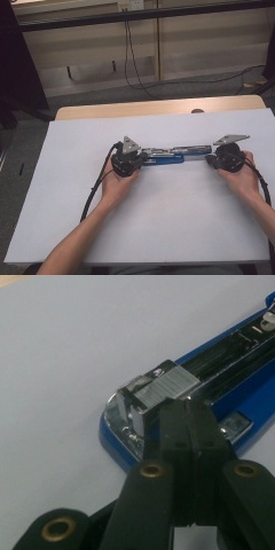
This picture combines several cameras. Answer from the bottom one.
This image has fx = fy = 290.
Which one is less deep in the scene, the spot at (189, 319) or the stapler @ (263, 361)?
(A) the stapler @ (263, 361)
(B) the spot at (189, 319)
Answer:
A
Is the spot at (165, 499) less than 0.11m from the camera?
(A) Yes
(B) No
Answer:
A
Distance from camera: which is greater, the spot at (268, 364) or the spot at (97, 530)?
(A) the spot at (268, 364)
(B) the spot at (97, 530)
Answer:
A
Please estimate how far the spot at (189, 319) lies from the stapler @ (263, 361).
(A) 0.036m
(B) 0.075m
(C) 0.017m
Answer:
B
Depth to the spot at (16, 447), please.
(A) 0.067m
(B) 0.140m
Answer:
B
